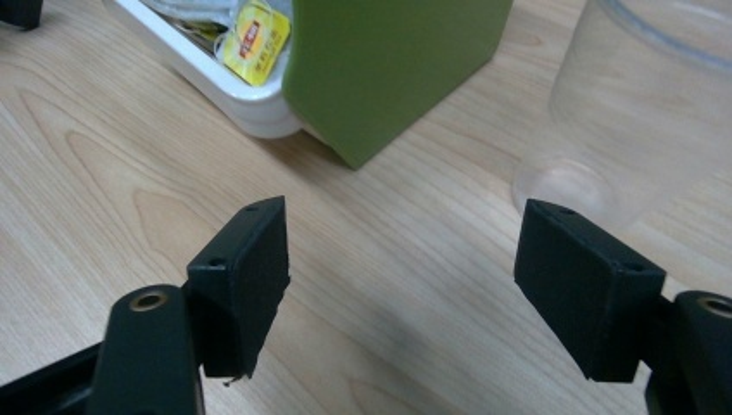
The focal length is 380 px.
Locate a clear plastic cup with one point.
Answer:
(622, 95)

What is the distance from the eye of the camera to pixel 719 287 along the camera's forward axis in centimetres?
14.9

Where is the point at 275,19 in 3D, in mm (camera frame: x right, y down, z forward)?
(-34, -71, 141)

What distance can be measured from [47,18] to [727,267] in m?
0.40

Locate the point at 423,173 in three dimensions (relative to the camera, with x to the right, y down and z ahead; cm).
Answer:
(2.8, -1.6, 17.8)

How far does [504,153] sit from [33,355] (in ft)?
0.69

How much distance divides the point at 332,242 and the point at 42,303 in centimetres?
11.4

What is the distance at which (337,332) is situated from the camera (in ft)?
0.45

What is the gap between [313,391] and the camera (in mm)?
127

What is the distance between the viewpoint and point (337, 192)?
0.17 metres

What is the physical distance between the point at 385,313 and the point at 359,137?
73 millimetres

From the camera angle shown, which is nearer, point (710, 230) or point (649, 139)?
point (649, 139)

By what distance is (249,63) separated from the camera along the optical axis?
0.478 feet

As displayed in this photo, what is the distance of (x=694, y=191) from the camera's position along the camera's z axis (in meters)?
0.17

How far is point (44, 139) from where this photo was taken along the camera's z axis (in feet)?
0.62

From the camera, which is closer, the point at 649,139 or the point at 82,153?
the point at 649,139

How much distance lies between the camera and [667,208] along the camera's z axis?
168mm

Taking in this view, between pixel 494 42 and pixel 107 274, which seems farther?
pixel 494 42
